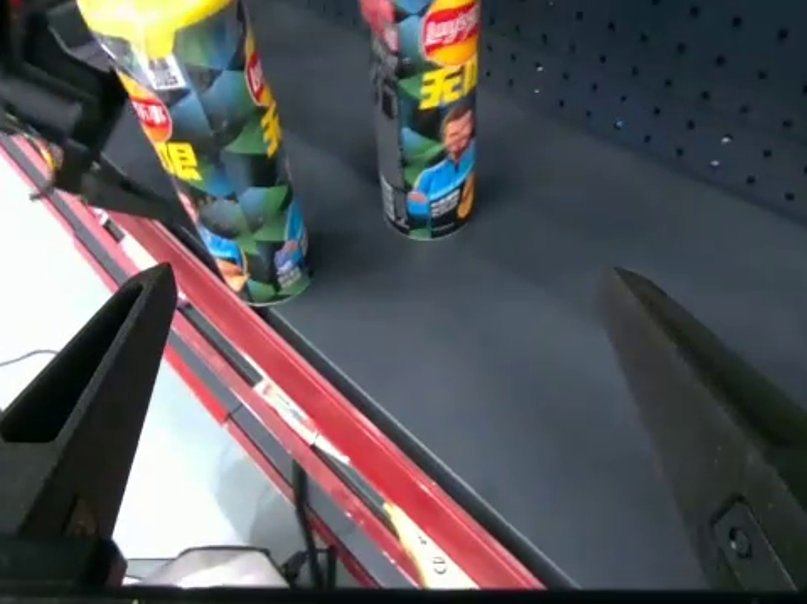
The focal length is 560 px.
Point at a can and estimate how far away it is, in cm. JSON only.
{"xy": [177, 42], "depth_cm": 22.1}
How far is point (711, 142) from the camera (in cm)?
38.3
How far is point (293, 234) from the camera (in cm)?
34.6
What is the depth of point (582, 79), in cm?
42.0
